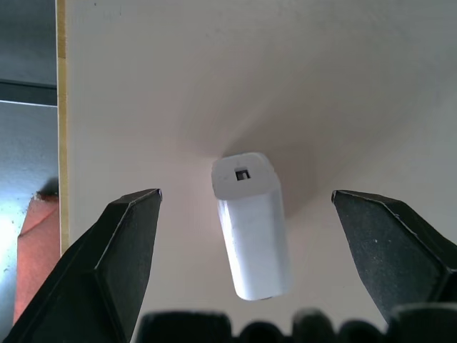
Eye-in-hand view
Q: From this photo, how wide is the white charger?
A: 0.024 m
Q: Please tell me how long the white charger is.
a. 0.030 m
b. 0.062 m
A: b
